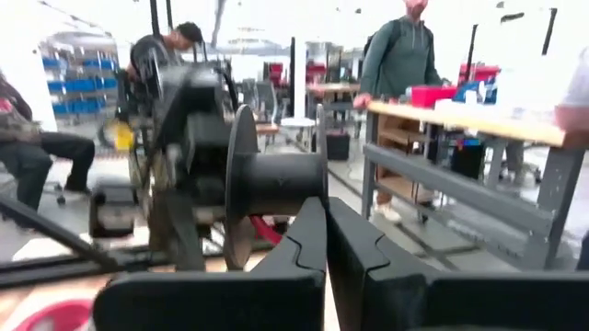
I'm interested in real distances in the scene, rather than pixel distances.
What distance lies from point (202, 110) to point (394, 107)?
154.7 centimetres

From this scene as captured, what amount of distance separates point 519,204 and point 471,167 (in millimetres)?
2199

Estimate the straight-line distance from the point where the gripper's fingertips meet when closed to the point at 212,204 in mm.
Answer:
184

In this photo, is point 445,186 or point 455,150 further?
point 455,150

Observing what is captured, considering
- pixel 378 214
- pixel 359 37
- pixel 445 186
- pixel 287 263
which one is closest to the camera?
pixel 287 263

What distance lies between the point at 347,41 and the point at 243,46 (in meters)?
1.846

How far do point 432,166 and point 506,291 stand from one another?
170.9 centimetres

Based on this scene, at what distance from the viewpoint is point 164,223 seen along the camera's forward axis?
24.4cm

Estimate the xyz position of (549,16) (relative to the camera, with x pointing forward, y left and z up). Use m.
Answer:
(2.970, -2.584, 1.477)

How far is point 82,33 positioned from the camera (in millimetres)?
4768

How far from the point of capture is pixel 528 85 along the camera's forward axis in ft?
3.386

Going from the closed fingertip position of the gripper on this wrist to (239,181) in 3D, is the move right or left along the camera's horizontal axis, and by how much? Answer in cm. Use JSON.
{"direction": "left", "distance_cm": 3.4}

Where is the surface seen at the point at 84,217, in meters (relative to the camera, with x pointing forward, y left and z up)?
(2.451, 1.736, -0.454)

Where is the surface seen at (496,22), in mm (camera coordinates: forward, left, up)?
(3429, -2369, 1635)

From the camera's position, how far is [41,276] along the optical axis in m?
0.546

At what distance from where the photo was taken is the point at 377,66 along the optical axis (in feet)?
6.398

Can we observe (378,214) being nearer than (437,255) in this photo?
No

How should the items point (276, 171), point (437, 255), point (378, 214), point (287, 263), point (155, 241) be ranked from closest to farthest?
point (287, 263), point (276, 171), point (155, 241), point (437, 255), point (378, 214)

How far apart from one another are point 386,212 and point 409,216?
19.9 centimetres

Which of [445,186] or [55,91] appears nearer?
[445,186]

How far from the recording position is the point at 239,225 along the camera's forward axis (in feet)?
0.417

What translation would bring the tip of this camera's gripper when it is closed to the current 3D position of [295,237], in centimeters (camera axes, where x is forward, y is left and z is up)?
(-3.6, 1.0, 0.0)

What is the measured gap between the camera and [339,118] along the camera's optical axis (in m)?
5.175

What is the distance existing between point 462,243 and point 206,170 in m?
2.331

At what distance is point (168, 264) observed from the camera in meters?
0.595

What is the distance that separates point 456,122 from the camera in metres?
1.244

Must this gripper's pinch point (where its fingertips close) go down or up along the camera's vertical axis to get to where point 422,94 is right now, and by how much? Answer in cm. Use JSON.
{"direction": "up", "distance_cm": 36.9}
